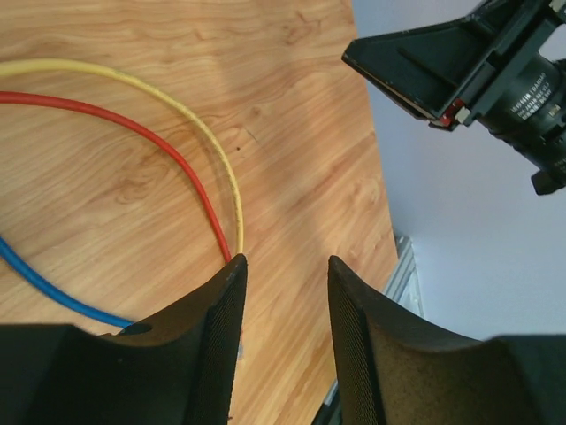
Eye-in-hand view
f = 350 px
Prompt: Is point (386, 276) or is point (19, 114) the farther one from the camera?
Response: point (386, 276)

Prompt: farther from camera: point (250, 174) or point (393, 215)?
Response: point (393, 215)

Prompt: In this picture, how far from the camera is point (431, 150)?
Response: ~590 millimetres

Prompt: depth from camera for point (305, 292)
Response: ~408 millimetres

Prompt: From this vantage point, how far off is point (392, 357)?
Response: ~57 millimetres

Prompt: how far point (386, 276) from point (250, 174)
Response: ~389 millimetres

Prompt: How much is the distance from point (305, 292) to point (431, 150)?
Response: ~353 millimetres

